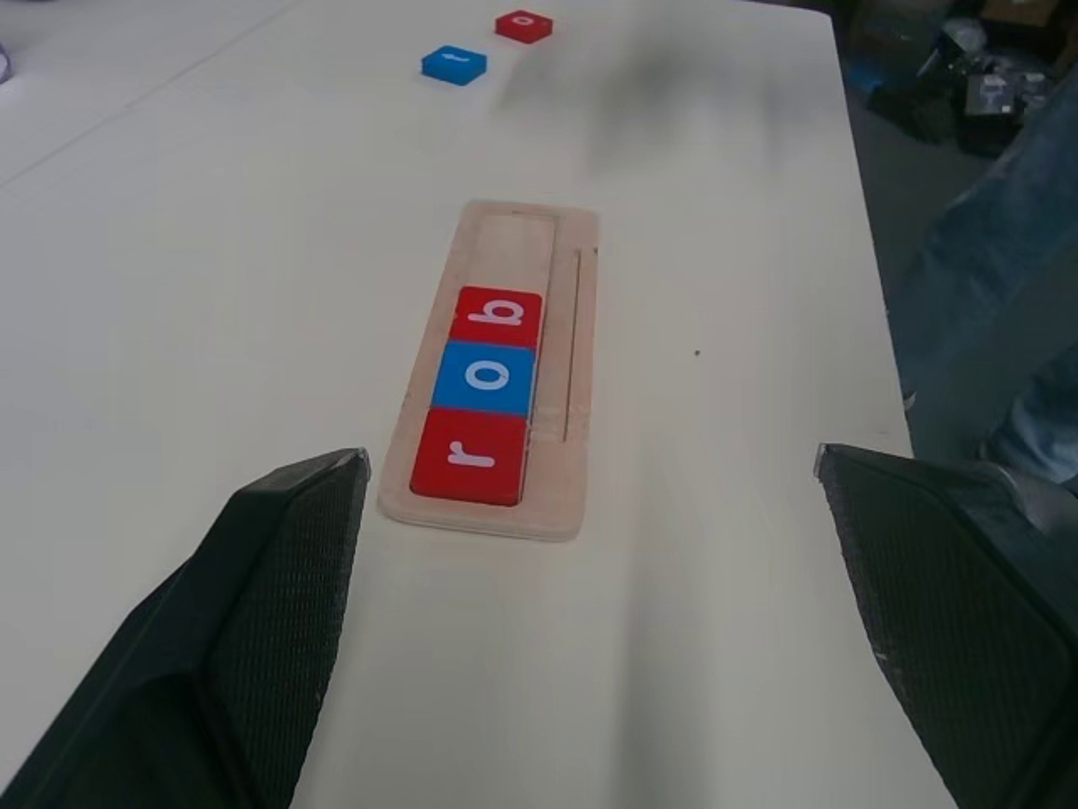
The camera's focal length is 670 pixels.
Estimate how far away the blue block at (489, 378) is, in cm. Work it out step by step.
Actual size ≈ 3.3 cm
Edge pixels: (438, 373), (530, 382)
Size in the image = √((530 - 438)² + (382 - 373)²) = 92 px
Depth = focal length · actual size / size in the image = 670 · 3.3 / 92 = 24.0 cm
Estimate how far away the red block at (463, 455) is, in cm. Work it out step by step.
Actual size ≈ 3.4 cm
Edge pixels: (418, 450), (523, 462)
Size in the image = √((523 - 418)² + (462 - 450)²) = 106 px
Depth = focal length · actual size / size in the image = 670 · 3.4 / 106 = 21.5 cm
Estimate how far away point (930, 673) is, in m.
0.07
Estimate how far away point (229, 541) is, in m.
0.07
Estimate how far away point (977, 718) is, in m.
0.07
